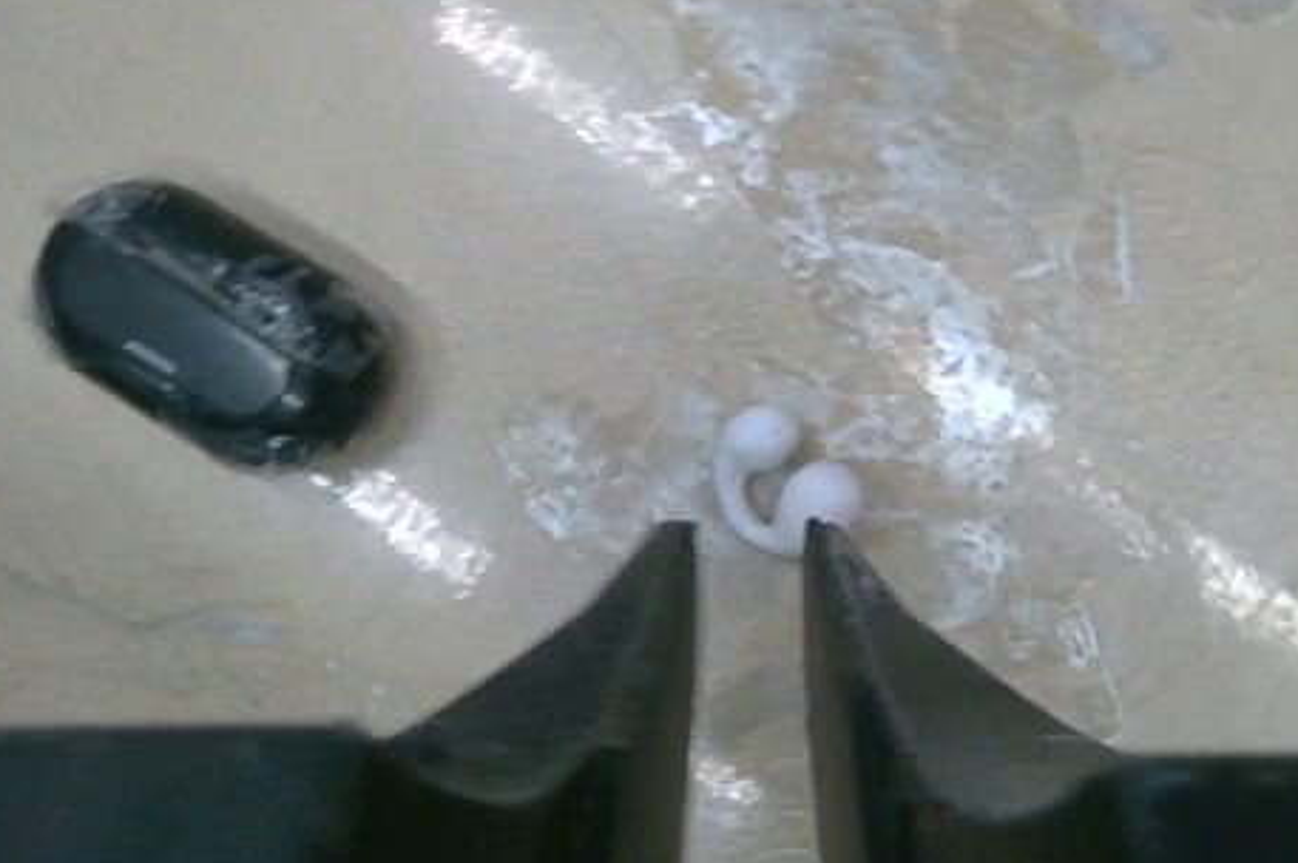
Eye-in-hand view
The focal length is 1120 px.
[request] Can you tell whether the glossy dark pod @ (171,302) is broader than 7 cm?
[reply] No.
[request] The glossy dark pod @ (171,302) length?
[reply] Approximately 6.4 cm.
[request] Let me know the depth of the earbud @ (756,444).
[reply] Approximately 20.5 cm.
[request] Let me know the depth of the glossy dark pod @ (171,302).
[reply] Approximately 19.1 cm.
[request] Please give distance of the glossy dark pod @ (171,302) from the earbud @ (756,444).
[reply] Approximately 10.5 cm.
